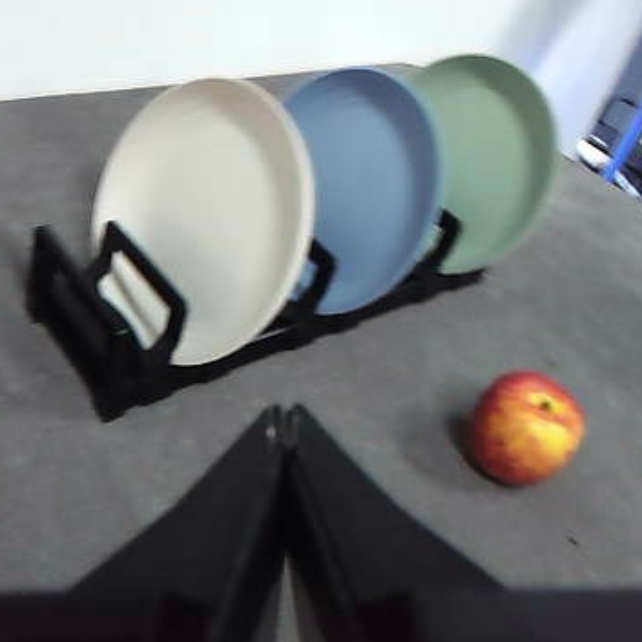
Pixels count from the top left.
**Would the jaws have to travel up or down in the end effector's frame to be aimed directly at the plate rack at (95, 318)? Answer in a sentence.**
The gripper should go down.

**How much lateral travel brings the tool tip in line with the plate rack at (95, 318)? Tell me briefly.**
From here, 11.9 centimeters to the left.

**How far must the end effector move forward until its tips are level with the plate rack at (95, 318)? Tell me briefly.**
Estimated 36.7 centimeters.

